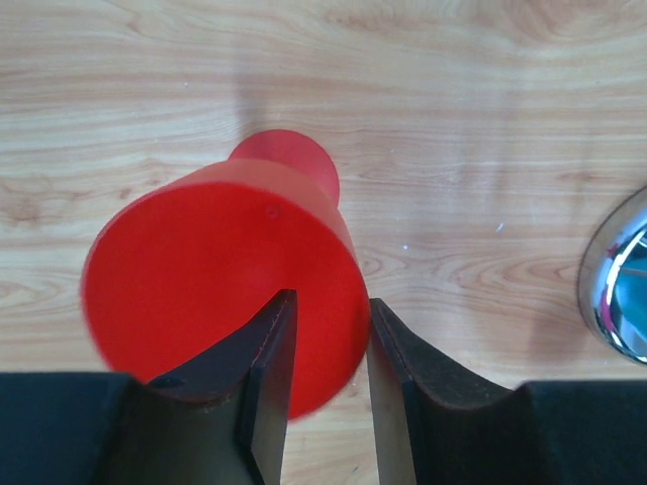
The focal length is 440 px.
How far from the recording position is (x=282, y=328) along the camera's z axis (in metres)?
0.111

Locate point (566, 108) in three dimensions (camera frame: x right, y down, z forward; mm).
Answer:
(148, -81, 261)

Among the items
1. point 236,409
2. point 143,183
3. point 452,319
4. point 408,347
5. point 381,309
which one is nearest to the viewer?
point 236,409

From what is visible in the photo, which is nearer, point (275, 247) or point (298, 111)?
point (275, 247)

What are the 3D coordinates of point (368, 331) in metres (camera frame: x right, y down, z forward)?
(0.013, 0.026, 0.127)

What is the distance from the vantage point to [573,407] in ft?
0.107

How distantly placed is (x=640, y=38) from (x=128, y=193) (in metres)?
0.321

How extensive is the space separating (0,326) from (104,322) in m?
0.259

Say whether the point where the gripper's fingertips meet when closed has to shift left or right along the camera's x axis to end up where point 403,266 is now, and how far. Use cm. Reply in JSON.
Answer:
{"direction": "right", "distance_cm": 5.3}

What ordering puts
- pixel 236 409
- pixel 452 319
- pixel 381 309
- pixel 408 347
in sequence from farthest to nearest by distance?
pixel 452 319
pixel 381 309
pixel 408 347
pixel 236 409

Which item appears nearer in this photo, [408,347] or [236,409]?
[236,409]

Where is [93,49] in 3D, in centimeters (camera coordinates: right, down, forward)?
(-13.1, -11.0, 24.9)

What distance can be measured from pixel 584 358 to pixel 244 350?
0.329 m

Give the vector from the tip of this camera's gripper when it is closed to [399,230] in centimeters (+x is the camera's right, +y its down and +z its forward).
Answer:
(4.9, -2.8, 14.1)

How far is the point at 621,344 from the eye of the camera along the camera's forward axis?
300 millimetres

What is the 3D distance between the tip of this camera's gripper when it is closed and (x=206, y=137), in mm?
163

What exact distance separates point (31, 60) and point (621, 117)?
0.351 m

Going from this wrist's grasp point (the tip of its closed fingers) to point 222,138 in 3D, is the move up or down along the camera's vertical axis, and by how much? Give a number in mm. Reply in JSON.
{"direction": "up", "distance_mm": 83}

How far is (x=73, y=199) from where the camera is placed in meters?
0.282

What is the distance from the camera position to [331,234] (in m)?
0.127

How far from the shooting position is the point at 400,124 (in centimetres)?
26.5

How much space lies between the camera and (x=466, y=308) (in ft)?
1.027

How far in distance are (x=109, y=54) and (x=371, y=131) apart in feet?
0.517

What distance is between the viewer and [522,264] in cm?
30.0

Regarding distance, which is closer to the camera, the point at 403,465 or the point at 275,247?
the point at 403,465

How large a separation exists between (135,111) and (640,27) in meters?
0.297

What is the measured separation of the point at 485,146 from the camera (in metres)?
0.270
